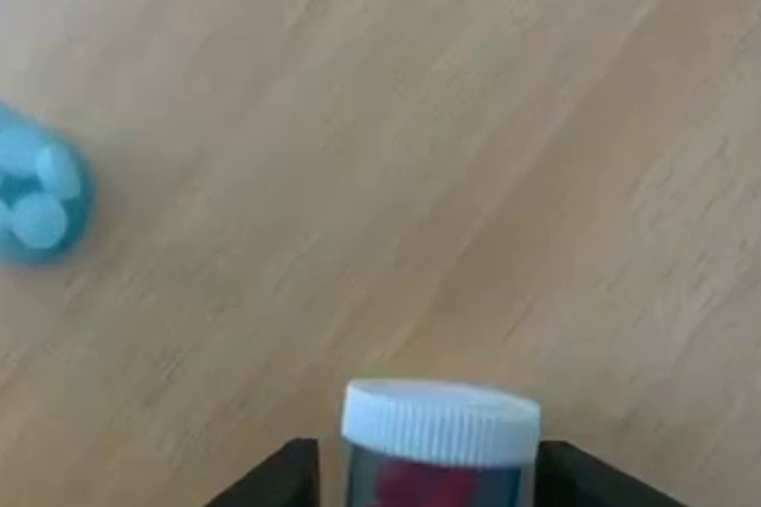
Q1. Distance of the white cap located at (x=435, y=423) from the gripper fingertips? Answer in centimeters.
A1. About 2.2 centimeters straight-line.

